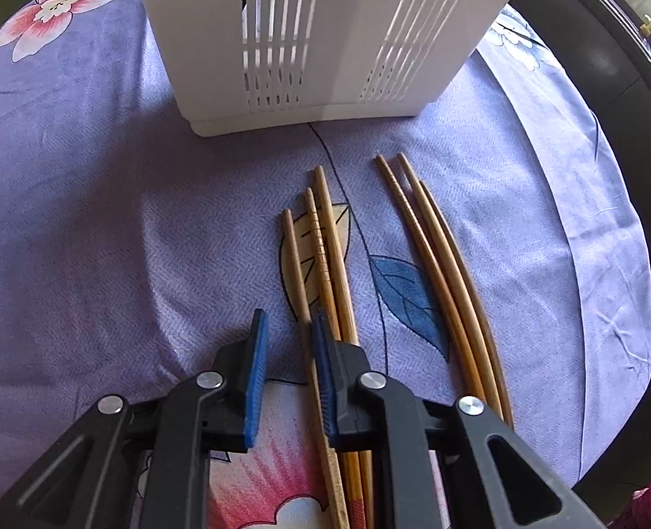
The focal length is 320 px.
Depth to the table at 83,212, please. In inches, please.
Approx. 4.8 inches
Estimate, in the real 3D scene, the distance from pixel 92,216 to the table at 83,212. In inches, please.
Approx. 0.3 inches
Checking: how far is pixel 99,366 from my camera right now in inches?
Approx. 4.4 inches
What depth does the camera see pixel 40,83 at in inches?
Approx. 5.0 inches
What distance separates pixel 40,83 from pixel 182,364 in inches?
Approx. 8.5 inches
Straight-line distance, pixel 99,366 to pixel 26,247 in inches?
Approx. 3.0 inches
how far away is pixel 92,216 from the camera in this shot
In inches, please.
Approx. 4.8 inches
